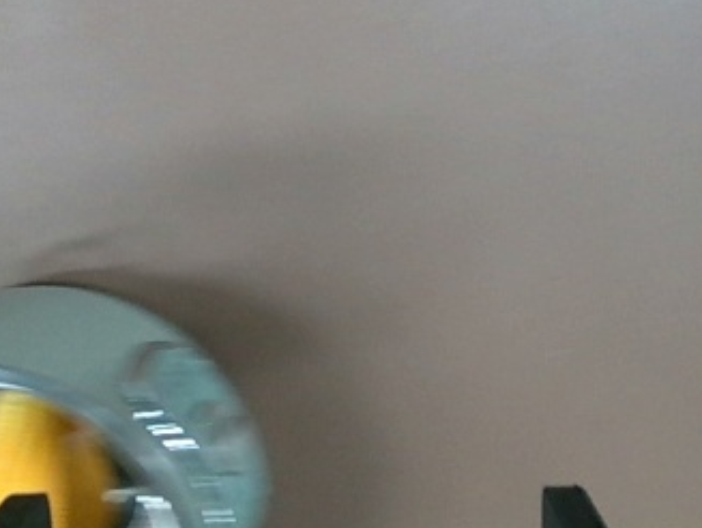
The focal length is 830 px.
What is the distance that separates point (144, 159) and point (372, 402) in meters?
0.207

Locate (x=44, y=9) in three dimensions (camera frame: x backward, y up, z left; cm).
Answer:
(-47.8, 15.0, 18.1)

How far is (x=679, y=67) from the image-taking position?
46.3cm

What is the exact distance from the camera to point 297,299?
51.9cm

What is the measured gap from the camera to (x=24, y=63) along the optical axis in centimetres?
48.8

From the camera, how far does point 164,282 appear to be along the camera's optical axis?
0.522 metres

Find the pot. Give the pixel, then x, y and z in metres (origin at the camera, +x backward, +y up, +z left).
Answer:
(189, 449), at (-0.445, -0.097, 0.084)

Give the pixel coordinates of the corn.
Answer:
(37, 486)

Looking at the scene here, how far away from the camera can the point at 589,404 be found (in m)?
0.525

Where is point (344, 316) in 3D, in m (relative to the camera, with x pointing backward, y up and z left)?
(-0.520, -0.032, 0.004)

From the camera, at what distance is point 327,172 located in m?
0.495

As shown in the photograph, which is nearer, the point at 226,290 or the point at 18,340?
the point at 18,340

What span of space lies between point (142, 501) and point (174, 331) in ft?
0.316

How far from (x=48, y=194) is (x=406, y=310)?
0.232 meters

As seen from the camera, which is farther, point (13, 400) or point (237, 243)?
point (237, 243)

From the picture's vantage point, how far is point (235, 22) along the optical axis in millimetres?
472

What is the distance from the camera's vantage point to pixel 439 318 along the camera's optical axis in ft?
1.694

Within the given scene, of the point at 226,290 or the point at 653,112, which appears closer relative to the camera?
the point at 653,112

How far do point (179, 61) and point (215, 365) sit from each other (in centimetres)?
19.2
